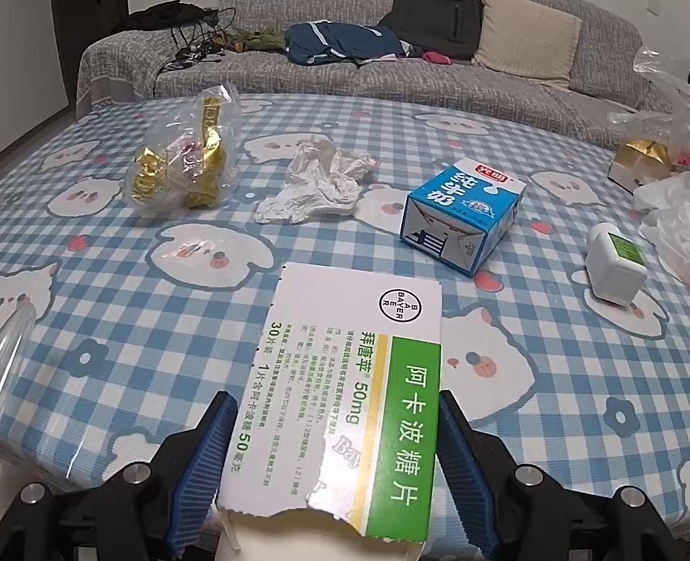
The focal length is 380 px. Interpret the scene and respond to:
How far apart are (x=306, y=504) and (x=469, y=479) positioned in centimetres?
4.2

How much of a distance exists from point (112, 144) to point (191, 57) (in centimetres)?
85.7

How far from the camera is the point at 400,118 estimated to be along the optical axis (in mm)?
508

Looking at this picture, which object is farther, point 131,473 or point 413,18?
point 413,18

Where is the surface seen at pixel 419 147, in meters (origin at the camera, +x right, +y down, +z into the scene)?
(0.090, -0.159, 0.432)

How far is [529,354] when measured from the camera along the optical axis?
0.714 feet

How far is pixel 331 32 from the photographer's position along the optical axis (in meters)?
1.106

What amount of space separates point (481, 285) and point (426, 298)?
14.6 cm

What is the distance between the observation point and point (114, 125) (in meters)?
0.503

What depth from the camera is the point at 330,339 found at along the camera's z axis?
4.77 inches

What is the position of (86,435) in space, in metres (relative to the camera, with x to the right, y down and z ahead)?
(-0.141, 0.082, 0.159)

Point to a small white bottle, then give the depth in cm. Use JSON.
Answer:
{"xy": [615, 267], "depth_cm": 23.6}

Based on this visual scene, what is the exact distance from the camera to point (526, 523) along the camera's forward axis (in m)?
0.058

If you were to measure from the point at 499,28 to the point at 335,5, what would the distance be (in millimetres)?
642

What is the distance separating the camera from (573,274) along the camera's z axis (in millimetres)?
281

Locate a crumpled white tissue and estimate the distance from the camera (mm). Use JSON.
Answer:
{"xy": [319, 184], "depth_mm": 315}

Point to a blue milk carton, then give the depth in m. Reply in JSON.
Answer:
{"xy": [463, 210], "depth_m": 0.252}

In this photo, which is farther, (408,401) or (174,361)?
(174,361)

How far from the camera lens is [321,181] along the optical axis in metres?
0.322

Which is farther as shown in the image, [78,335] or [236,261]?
[236,261]

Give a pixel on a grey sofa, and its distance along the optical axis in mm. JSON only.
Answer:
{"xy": [389, 68], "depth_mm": 991}
